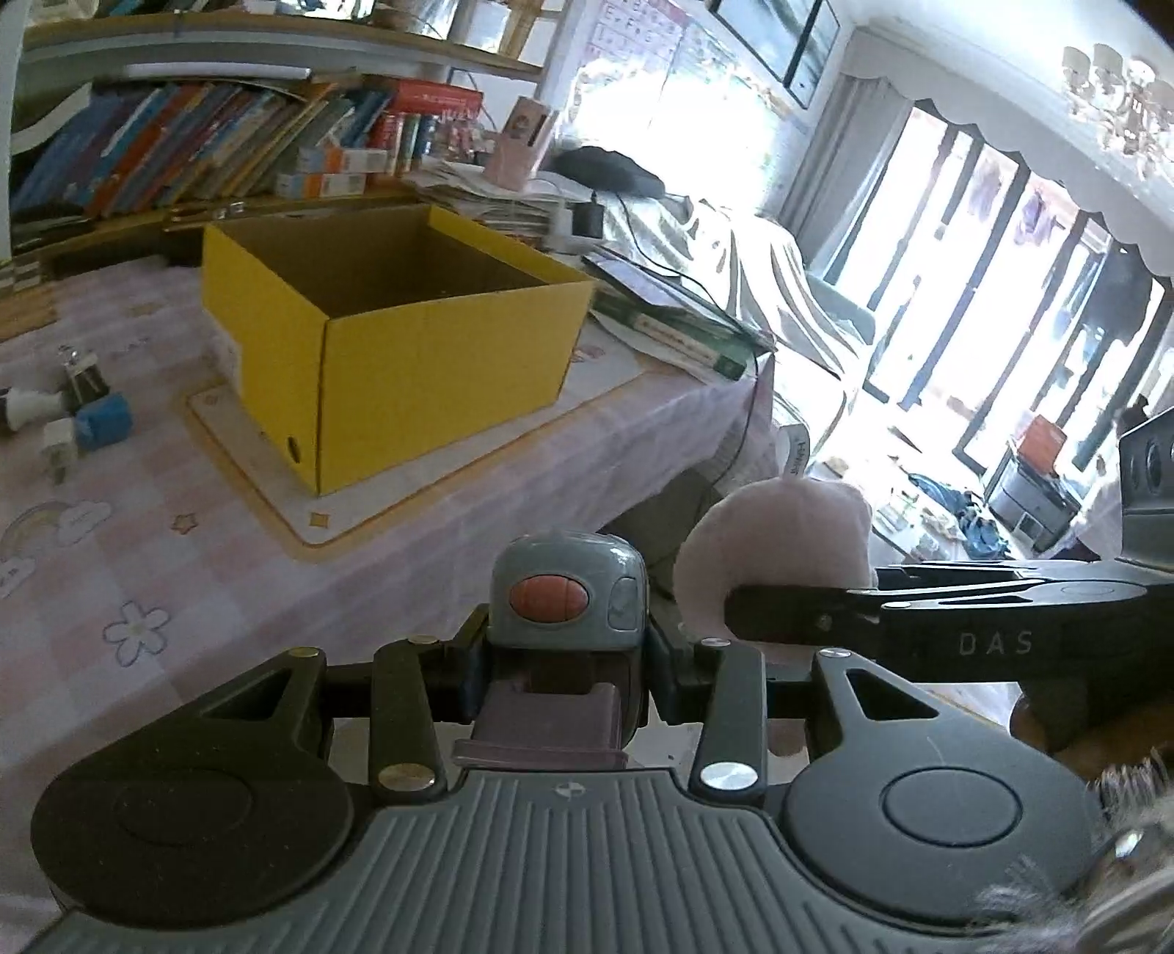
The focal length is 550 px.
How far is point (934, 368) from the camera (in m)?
3.294
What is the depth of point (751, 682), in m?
0.083
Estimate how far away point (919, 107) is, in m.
2.469
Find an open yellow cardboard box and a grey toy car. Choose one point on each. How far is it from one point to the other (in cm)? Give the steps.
Open yellow cardboard box: pixel (396, 330), depth ≈ 28.0 cm
Grey toy car: pixel (565, 594), depth ≈ 11.3 cm
Difference in the image plane ≈ 14.2 cm
Depth difference = 28.0 − 11.3 = 16.7 cm
Straight-line distance = √(difference in the image plane² + depth difference²) = √(14.2² + 16.7²) = 21.9 cm
